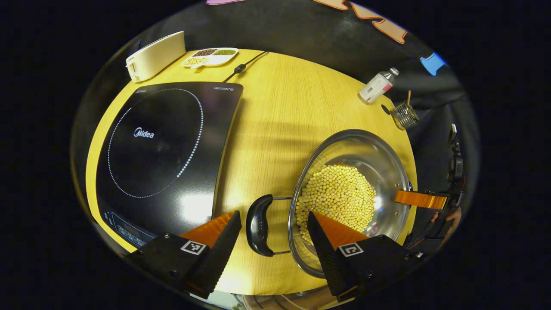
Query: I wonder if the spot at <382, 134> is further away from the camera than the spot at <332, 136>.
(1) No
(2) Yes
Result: (2) Yes
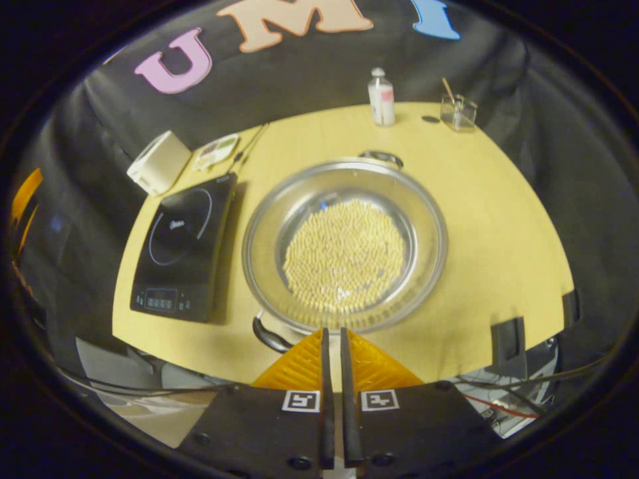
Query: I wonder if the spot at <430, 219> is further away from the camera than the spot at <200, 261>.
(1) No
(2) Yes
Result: (1) No
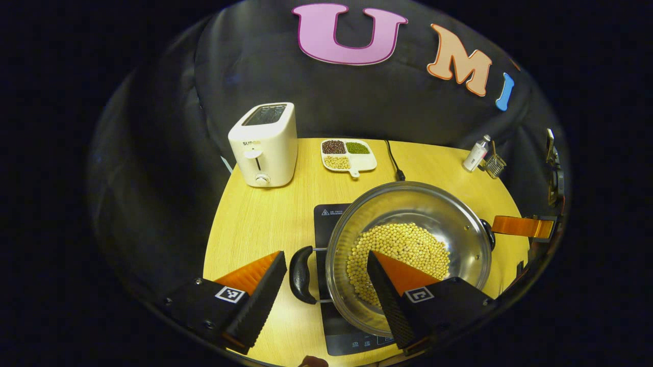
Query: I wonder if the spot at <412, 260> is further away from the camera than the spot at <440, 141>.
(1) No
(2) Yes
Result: (1) No
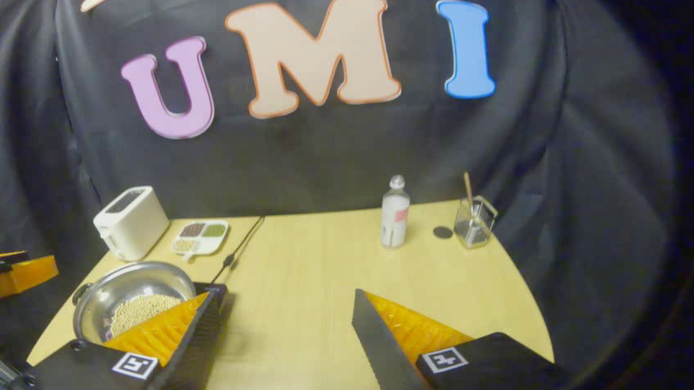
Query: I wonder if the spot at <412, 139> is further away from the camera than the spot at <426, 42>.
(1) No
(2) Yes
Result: (2) Yes
